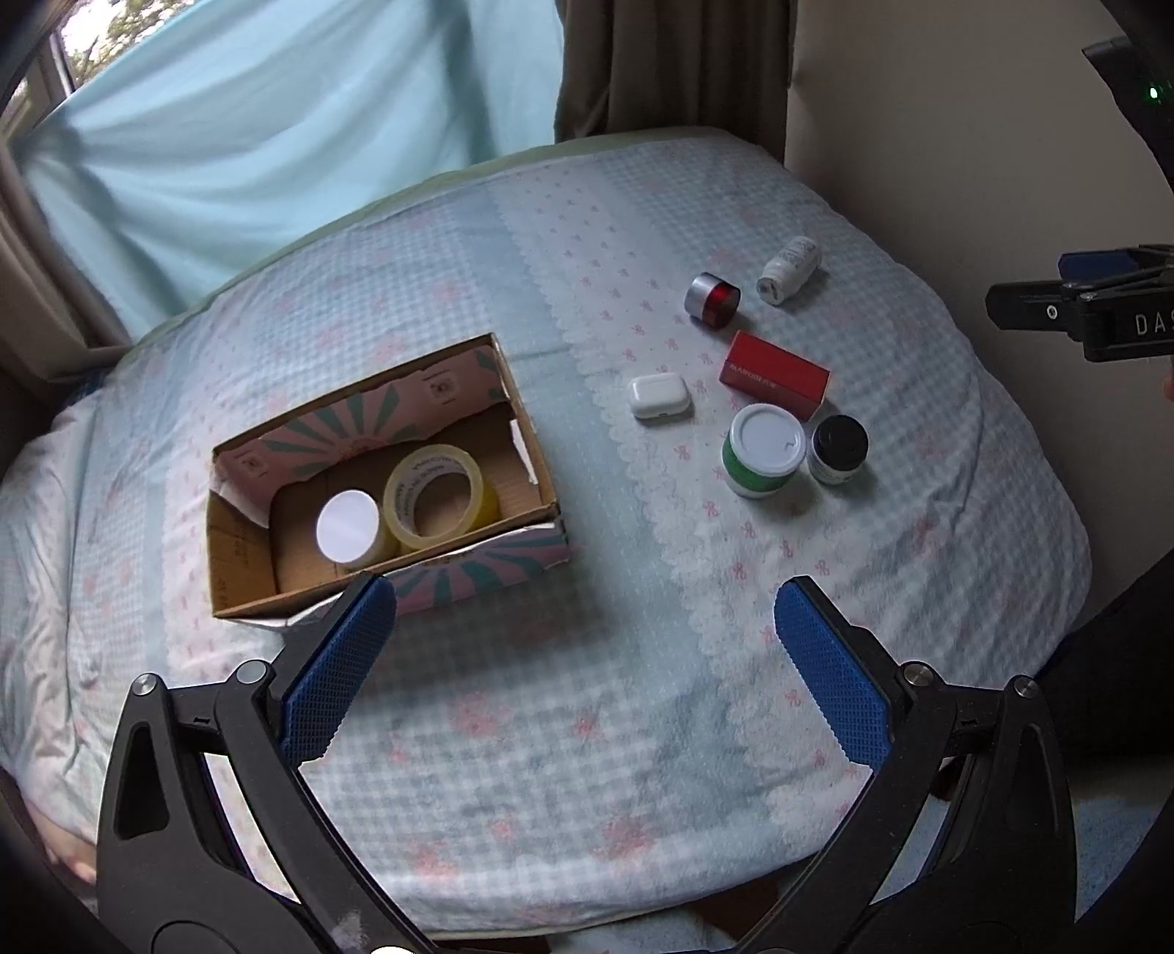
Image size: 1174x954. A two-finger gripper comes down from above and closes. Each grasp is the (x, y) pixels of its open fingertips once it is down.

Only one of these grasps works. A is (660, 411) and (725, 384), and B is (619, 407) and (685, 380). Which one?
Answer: B

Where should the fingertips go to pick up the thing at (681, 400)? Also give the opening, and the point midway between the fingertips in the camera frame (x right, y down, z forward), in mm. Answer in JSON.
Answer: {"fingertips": [[659, 429], [662, 370]], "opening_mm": 71, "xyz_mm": [72, -50, 437]}

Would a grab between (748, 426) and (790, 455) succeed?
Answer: No

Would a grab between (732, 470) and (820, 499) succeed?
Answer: No

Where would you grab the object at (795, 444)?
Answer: [[717, 432], [802, 481]]

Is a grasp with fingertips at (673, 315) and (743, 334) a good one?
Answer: No

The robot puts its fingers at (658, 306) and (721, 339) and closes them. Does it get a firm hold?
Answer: No

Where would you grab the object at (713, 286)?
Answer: [[677, 296], [745, 311]]

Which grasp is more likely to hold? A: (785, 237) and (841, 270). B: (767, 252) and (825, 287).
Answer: B

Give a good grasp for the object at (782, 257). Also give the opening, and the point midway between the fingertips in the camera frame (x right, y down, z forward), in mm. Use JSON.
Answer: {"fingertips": [[765, 258], [812, 298]], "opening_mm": 83, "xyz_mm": [246, -212, 487]}

